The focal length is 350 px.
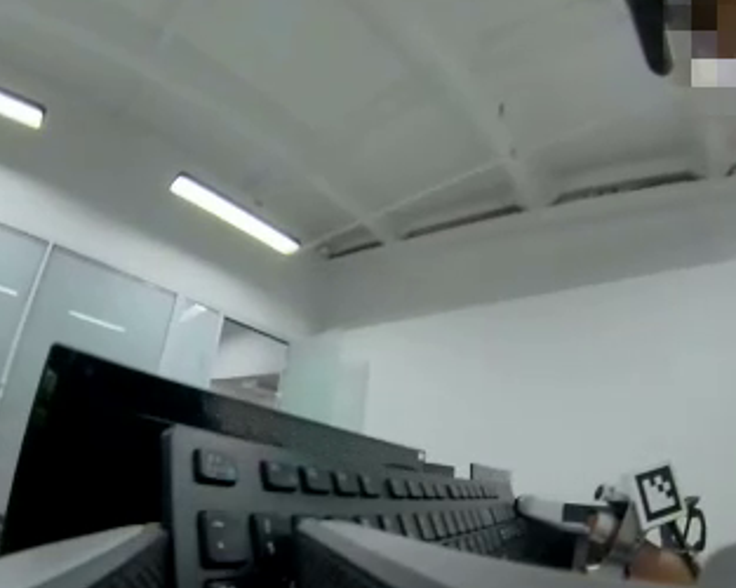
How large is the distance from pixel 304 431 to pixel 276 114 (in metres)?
2.816

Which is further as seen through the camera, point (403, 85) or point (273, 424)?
point (403, 85)

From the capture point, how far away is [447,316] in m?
3.253

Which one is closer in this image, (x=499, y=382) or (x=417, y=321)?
(x=499, y=382)

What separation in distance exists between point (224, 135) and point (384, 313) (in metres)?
2.233

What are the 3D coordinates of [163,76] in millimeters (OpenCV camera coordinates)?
(-1224, -1552, 1987)

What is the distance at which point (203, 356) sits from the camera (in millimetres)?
2861

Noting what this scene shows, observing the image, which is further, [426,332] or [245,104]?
[426,332]

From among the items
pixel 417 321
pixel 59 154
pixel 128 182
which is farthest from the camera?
pixel 417 321

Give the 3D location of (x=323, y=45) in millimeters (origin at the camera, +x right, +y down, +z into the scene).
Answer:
(-173, -1637, 2198)

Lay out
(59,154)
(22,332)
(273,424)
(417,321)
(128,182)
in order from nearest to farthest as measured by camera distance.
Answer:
1. (273,424)
2. (22,332)
3. (59,154)
4. (128,182)
5. (417,321)

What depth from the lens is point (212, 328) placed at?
3.007m

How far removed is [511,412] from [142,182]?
139.37 inches

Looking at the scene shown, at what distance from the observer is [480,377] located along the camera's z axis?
2863 mm

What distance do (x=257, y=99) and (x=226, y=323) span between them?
1980 millimetres

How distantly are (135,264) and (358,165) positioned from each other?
83.25 inches

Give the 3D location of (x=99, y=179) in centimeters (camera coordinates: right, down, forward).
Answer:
(-211.5, -107.5, 235.9)

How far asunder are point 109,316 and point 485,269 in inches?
125.43

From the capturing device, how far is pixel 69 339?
1.902 meters

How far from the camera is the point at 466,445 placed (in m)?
2.656

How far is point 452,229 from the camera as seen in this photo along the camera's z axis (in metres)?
3.705

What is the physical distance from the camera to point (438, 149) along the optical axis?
3.011 metres

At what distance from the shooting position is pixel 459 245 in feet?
11.704
